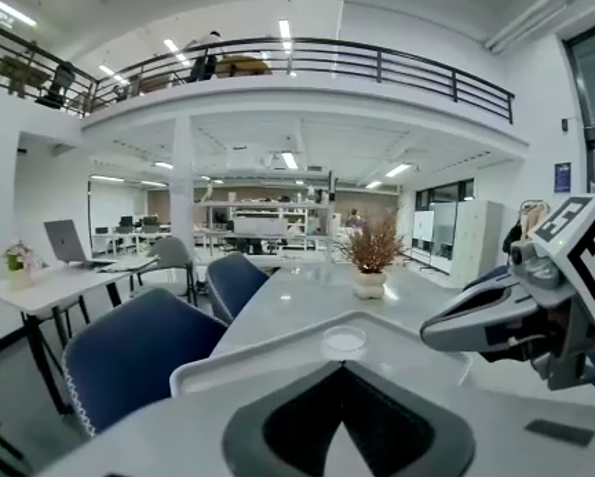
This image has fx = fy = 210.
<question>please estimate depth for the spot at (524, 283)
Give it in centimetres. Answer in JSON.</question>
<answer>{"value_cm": 11.2}</answer>
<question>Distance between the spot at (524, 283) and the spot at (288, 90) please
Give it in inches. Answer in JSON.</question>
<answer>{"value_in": 122.0}</answer>
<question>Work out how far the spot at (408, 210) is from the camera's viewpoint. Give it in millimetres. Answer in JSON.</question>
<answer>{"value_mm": 5564}</answer>
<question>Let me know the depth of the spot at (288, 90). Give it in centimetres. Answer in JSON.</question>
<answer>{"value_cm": 248.3}</answer>
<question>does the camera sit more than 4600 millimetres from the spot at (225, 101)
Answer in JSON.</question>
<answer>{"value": false}</answer>
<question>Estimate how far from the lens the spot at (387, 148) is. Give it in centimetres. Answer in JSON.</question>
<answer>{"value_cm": 396.3}</answer>
